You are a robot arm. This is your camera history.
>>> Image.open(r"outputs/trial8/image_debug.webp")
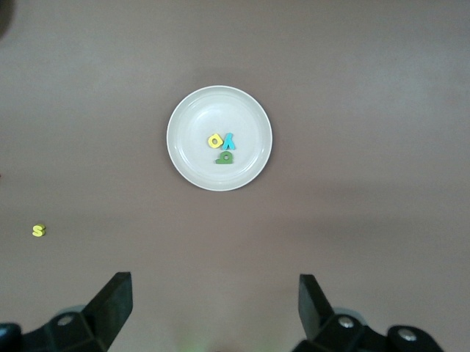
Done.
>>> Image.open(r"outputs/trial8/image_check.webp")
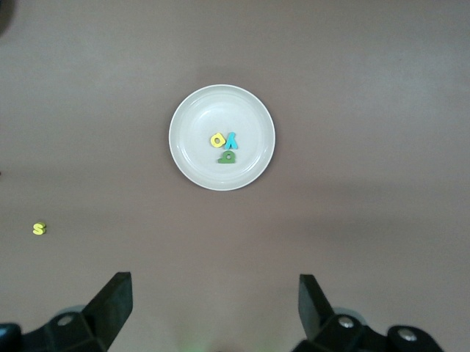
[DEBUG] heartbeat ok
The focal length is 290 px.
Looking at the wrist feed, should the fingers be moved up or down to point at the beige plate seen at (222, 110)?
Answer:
The gripper should go up.
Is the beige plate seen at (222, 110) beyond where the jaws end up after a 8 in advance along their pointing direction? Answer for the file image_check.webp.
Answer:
yep
